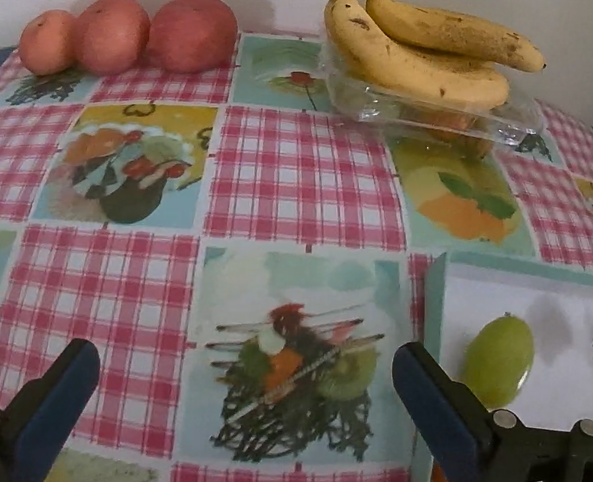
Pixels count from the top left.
**Estimate the distance that separates the surface at (x=73, y=156) and the surface at (x=190, y=308).**
Approximately 5.8in.

**How far off is the surface at (x=73, y=156) from whoever took this picture?**
8.5in, roughly.

**Depth estimate for the surface at (x=254, y=360), please.**
Maybe 6.9in.

